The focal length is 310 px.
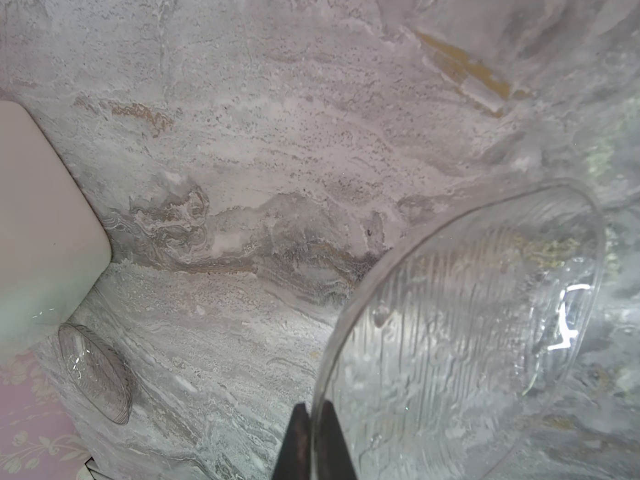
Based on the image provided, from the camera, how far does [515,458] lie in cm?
18.9

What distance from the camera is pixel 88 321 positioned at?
409 millimetres

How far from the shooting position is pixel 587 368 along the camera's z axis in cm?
15.6

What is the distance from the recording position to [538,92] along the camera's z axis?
13.0 centimetres

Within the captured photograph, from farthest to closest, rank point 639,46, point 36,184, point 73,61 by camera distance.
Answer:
point 36,184, point 73,61, point 639,46

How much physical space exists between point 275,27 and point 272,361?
0.227 metres

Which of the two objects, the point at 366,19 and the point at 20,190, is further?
the point at 20,190

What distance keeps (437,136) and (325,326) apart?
0.138 metres

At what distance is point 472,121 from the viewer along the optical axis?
144 millimetres

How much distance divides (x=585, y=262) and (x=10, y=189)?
0.409m

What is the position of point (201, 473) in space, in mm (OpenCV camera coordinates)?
(-158, 289, 401)

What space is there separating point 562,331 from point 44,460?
90.4 centimetres

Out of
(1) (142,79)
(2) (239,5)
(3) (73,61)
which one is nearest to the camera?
(2) (239,5)

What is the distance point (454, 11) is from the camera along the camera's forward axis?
0.134 meters

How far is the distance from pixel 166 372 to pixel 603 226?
1.312 feet

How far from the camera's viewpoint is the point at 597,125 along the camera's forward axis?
12.6 centimetres

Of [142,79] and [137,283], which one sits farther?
[137,283]

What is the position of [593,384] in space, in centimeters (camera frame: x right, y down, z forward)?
(13.6, 6.8, 15.7)

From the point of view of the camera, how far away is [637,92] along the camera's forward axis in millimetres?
118

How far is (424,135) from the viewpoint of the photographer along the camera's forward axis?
154 mm

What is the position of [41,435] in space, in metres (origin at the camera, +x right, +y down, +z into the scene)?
(-0.572, 0.375, 0.611)

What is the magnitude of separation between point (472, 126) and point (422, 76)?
0.032 meters
